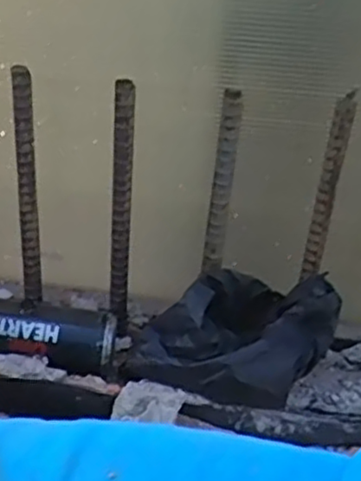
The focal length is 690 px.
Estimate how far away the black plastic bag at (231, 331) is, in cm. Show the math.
Endpoints: (140, 332), (333, 341)
True size ≈ 20.5 cm
Apparent size = √((333 − 140)² + (341 − 332)²) = 193 px
Distance = focal length × true size / apparent size = 690 × 20.5 / 193 = 73.3 cm
